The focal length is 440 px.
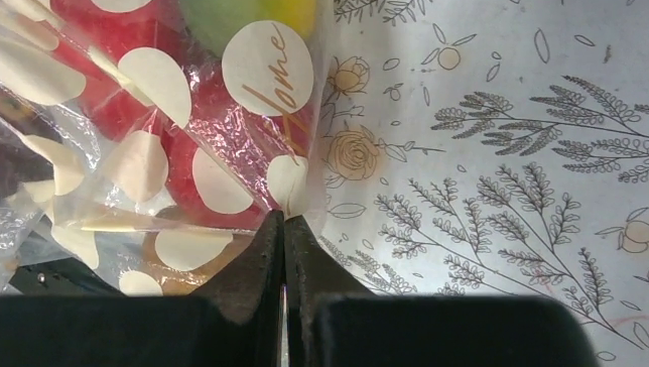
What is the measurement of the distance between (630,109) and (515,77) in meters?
0.041

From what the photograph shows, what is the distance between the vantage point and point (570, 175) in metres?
0.182

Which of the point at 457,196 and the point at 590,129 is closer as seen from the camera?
the point at 590,129

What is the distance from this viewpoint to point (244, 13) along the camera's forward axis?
0.136m

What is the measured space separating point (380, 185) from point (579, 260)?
9.0 centimetres

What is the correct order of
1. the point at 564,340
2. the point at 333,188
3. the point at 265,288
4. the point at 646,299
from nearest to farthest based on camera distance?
the point at 564,340, the point at 265,288, the point at 646,299, the point at 333,188

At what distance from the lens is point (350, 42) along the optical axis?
207 mm

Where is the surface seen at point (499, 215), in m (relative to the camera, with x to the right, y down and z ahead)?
(0.076, 0.014, 0.199)

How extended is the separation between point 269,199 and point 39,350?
0.115 metres

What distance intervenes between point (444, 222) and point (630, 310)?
3.07 inches

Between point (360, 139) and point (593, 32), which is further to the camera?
point (360, 139)

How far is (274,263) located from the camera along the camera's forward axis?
0.330 ft

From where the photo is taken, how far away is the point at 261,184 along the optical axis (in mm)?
145

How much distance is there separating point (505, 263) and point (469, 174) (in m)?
0.043

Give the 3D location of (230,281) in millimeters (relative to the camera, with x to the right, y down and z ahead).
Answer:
(-19, 19, 85)

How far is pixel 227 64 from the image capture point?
5.46 inches

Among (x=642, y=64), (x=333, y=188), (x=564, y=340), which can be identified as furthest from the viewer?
(x=333, y=188)

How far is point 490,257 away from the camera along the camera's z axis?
0.206 m

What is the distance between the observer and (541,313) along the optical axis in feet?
0.115

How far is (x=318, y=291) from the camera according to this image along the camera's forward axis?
8.1 cm

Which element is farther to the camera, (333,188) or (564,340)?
(333,188)

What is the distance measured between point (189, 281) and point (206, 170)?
0.043 meters

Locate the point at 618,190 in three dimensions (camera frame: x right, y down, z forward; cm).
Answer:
(11.2, 0.2, 17.6)
